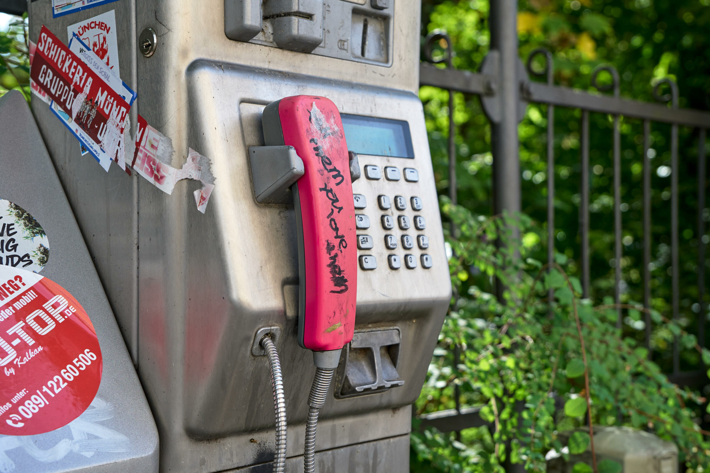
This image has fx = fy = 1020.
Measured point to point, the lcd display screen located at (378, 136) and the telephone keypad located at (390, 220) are 7.9 cm apart.
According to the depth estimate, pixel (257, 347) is 79.6 cm from the camera.
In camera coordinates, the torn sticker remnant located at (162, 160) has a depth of 79.5 cm.
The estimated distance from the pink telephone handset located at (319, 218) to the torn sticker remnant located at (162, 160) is 13.1 cm.
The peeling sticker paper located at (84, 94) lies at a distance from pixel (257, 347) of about 26.4 cm.
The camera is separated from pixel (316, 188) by 80.0 cm.
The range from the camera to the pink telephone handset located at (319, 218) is 79.7 cm.
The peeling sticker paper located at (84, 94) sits 85.7 cm from the camera.
